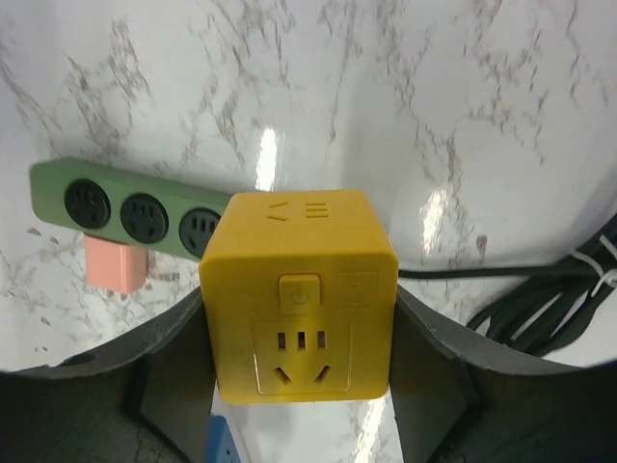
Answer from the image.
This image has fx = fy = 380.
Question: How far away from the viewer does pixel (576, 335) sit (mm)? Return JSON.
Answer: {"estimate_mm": 236}

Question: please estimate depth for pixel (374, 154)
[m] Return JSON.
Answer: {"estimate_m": 0.243}

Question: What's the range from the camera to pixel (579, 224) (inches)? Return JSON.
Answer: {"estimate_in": 9.1}

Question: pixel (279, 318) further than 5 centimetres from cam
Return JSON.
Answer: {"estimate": true}

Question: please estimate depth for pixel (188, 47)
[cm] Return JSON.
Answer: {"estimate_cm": 24.5}

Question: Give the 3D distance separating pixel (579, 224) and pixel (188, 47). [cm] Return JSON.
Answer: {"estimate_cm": 27.3}

